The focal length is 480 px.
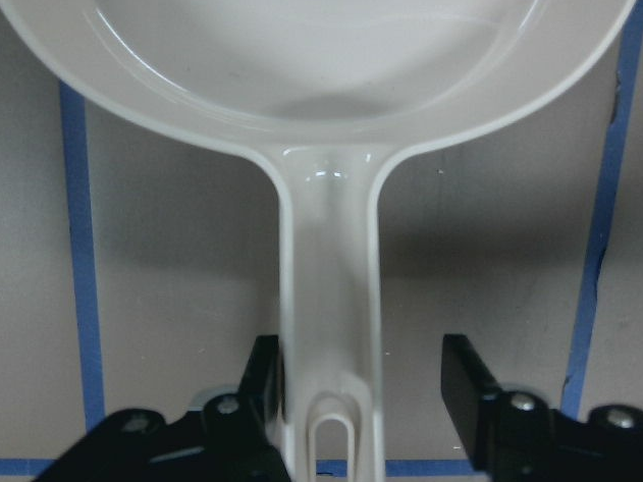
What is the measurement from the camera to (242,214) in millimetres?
214

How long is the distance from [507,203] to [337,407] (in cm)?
12.4

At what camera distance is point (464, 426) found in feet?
0.441

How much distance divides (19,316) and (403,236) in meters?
0.179

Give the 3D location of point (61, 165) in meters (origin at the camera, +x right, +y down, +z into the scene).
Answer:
(-0.112, -0.032, 0.207)

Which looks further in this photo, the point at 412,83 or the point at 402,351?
the point at 402,351

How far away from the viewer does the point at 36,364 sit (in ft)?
0.737

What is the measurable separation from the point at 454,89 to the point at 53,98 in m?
0.170

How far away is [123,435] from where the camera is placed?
0.096m

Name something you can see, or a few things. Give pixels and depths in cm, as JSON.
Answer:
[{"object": "dustpan handle", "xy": [330, 302], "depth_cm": 15.8}]

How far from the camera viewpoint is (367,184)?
0.159 meters

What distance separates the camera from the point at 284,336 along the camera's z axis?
0.496ft

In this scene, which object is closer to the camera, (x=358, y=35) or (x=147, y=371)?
(x=358, y=35)

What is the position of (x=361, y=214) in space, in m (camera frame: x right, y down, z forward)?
(0.013, -0.009, 0.159)

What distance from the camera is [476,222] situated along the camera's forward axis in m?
0.219

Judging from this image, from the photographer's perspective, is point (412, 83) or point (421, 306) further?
point (421, 306)

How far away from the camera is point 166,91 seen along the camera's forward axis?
0.194m

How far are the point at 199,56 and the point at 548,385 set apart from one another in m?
0.226
